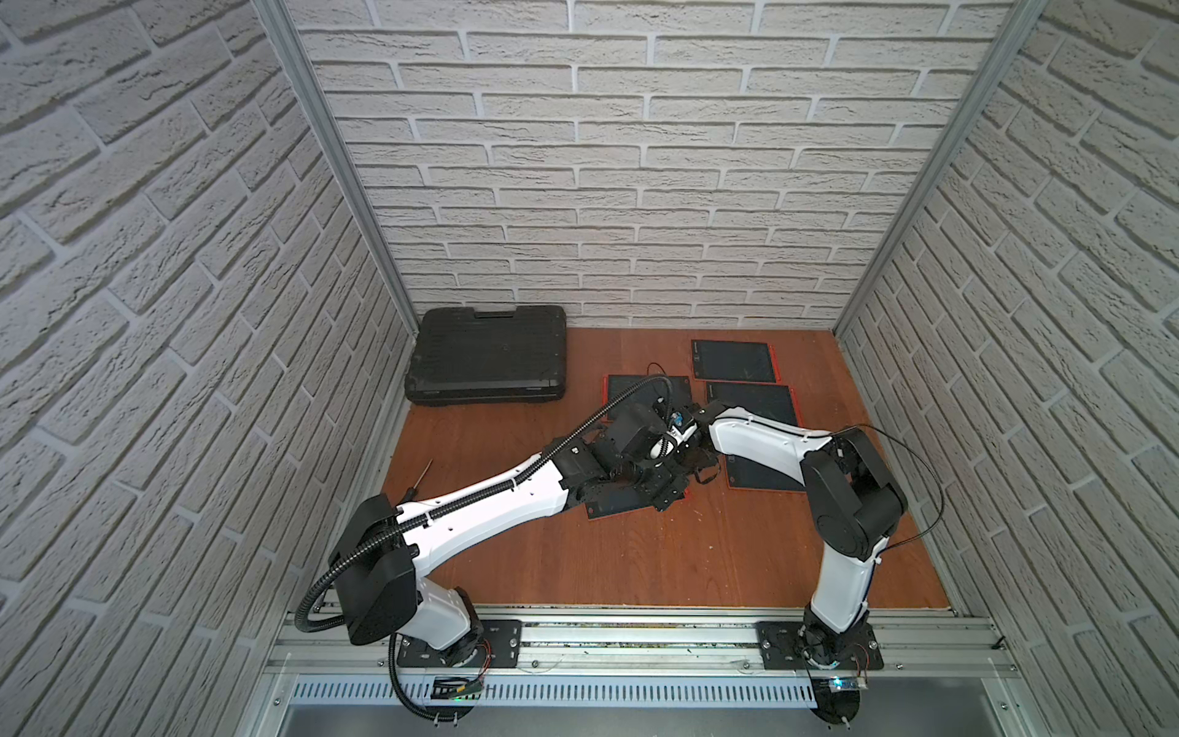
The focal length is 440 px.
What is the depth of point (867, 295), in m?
1.134
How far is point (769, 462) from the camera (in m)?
0.604
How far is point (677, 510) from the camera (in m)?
0.906
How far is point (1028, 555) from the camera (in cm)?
71.1
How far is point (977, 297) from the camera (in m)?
0.808
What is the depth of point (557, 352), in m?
1.081
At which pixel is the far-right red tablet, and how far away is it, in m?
(735, 360), 1.161 m
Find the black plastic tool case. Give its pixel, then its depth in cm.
(459, 355), 106.9 cm
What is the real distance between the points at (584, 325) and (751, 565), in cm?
73.5
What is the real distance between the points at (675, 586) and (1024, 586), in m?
0.559
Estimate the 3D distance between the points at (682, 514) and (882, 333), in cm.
67.7
